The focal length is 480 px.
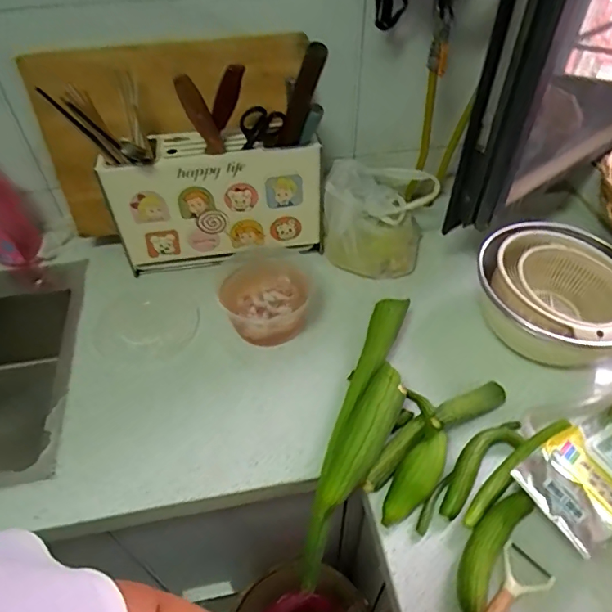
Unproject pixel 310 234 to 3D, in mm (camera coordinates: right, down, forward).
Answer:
(8, -135, 909)

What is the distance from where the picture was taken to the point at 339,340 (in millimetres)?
778

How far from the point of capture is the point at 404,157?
1016 mm

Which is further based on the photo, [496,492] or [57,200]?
[57,200]

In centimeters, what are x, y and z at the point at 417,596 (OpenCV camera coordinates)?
(12.9, 33.6, 55.6)

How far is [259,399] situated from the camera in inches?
28.99

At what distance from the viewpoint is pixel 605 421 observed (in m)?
0.601

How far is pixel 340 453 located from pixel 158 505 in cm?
25.0

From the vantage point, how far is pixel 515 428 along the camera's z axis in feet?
2.271

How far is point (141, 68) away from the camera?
29.70 inches

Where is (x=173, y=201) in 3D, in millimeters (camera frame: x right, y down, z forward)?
(-218, -171, 791)

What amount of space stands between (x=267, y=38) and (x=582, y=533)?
31.79 inches

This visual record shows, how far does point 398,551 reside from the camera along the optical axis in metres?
0.589

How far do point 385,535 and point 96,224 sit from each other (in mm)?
750

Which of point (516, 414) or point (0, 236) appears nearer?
point (516, 414)

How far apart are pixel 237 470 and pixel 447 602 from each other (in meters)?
0.301

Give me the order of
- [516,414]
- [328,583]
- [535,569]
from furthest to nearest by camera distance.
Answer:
[328,583]
[516,414]
[535,569]

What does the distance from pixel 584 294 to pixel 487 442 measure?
1.091 feet

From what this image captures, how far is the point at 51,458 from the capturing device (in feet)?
2.203

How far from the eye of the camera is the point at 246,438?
69.7cm

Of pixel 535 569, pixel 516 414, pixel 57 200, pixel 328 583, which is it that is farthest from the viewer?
pixel 328 583

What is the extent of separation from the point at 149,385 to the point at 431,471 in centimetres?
44.6
